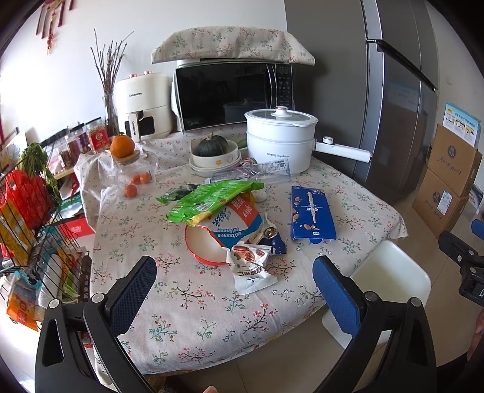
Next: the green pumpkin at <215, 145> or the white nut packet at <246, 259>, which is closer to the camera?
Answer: the white nut packet
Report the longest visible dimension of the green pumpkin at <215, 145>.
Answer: 108 mm
